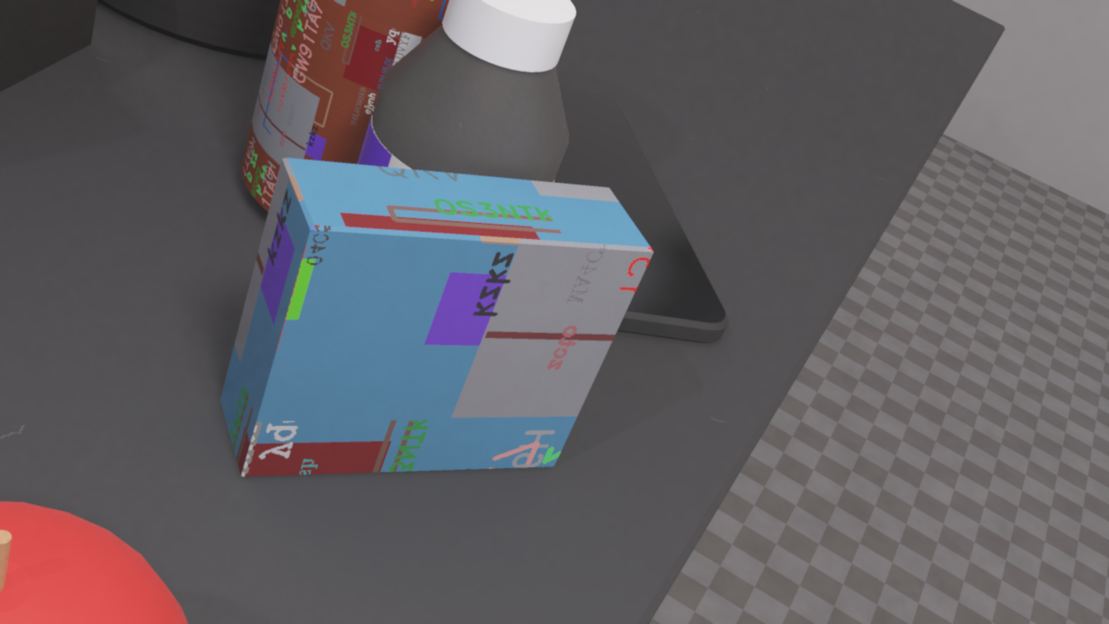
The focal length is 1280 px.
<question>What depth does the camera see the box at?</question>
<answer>28.7 cm.</answer>
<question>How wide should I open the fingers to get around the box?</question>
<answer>8.8 cm.</answer>
